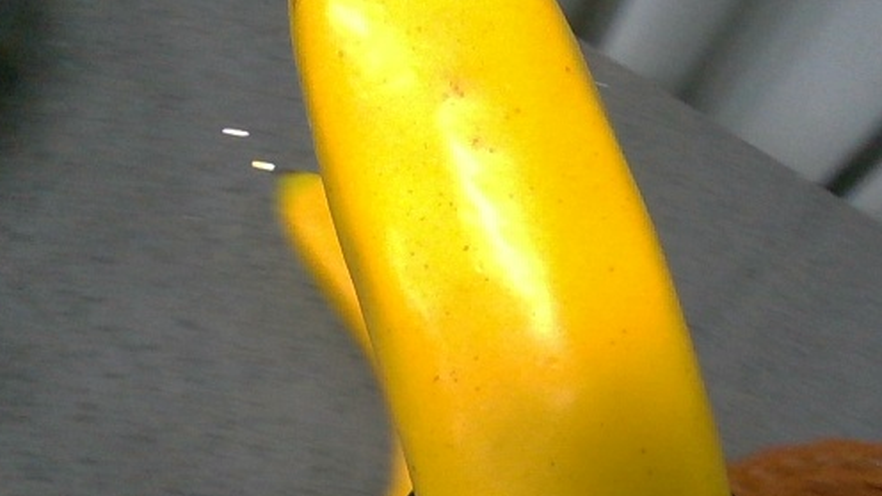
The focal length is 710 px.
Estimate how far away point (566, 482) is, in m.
0.07
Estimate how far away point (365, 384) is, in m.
0.27
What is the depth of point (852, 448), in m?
0.24
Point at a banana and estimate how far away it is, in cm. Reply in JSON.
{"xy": [530, 342], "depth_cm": 6.9}
